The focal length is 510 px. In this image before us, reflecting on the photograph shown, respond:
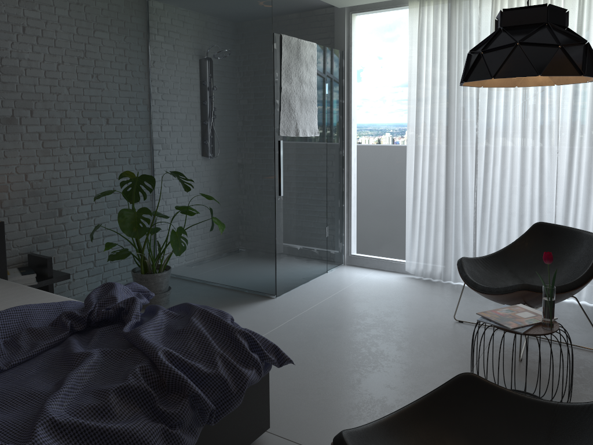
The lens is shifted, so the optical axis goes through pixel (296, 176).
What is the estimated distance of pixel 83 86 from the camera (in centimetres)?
415

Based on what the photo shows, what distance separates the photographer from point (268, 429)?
233 centimetres

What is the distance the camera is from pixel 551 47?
2.10m

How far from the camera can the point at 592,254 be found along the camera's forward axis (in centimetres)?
315

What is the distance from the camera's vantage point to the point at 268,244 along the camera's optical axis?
4134mm

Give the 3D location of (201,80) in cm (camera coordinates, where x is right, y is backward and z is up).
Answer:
(-81, -437, 83)

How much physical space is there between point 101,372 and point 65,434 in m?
0.33

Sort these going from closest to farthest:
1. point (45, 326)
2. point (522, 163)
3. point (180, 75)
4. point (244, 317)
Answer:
point (45, 326)
point (244, 317)
point (522, 163)
point (180, 75)

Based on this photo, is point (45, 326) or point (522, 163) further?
point (522, 163)

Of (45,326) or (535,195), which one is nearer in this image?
(45,326)

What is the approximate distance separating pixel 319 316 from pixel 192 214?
1.31 meters

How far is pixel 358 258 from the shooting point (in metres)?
5.05

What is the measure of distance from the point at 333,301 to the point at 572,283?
174 centimetres

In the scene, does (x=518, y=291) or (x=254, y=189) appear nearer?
(x=518, y=291)

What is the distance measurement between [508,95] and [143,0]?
3266 mm

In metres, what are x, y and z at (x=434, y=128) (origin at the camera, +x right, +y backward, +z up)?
(1.20, -4.46, 0.42)

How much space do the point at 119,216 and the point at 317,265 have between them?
193 centimetres

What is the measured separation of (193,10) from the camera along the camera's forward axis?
14.3ft

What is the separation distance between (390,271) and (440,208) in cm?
81

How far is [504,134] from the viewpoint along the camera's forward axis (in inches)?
162

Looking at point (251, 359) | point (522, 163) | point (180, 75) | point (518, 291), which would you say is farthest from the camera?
point (180, 75)

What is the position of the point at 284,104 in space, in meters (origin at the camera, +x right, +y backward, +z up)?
(-0.10, -4.09, 0.58)

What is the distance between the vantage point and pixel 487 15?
13.6 ft
